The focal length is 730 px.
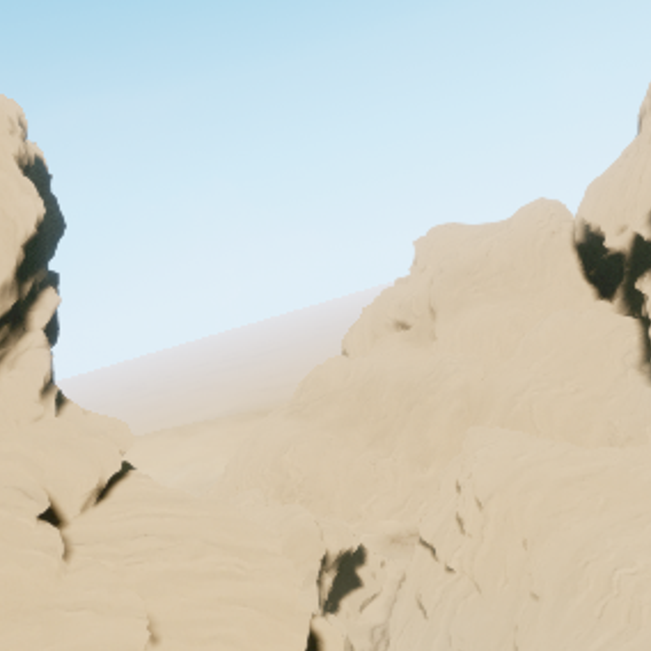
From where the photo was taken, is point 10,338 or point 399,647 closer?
point 10,338

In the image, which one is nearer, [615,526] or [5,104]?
[5,104]

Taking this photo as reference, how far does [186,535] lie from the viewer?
30771 mm

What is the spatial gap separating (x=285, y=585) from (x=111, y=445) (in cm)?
977

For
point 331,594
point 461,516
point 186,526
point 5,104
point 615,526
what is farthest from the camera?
point 331,594

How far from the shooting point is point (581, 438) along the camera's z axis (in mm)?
76965

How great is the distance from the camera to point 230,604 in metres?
28.5

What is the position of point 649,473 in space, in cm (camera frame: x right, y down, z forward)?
(2212, 971, 5102)

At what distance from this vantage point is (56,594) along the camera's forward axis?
88.0ft

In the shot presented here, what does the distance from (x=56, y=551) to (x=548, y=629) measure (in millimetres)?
29545

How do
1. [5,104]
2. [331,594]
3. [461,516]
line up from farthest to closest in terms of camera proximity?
[331,594] > [461,516] > [5,104]

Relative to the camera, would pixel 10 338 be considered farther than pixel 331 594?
No

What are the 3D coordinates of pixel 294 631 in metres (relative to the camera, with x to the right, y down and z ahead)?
(-1.09, 10.96, 28.48)

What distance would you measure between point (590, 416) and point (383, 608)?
30.7 metres

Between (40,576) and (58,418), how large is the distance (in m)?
8.00

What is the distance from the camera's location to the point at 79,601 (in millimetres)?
26504

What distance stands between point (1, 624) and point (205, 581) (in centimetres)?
705

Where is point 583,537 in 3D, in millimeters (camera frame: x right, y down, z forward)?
(15939, 12706, 46775)

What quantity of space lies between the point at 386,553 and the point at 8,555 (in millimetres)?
50080

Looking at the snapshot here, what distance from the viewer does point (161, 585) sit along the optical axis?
2850 cm

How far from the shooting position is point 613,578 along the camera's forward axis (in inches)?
1708

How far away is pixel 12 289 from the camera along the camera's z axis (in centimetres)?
3172

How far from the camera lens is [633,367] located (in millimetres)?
79955
